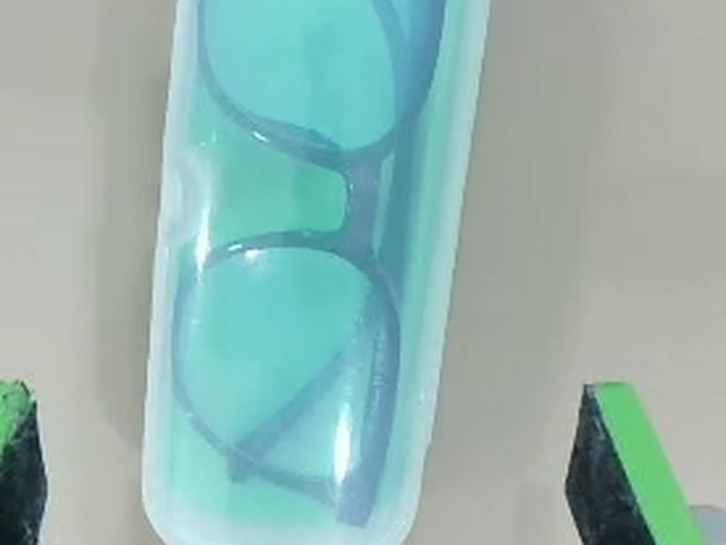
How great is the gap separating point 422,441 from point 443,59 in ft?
0.289

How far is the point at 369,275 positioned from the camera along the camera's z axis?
19.3cm

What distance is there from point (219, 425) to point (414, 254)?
5.5cm

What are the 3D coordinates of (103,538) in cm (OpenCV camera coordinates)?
(-6.4, 6.8, 22.7)

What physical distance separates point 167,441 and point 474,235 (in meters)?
0.082

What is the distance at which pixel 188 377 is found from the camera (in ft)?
0.648

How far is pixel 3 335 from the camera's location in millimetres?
210

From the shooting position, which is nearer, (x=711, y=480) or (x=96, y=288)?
(x=96, y=288)

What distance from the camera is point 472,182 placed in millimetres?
213

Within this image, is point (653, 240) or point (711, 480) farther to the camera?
point (711, 480)

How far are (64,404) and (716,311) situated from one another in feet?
0.526

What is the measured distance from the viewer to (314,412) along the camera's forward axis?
7.84 inches

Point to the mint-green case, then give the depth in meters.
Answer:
[319,182], 0.187 meters

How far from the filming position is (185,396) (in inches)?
7.81

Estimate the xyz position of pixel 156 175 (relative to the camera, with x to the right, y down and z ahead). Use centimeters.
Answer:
(-4.5, -2.1, 20.4)

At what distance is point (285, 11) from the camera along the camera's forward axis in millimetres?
179

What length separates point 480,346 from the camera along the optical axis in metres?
0.223
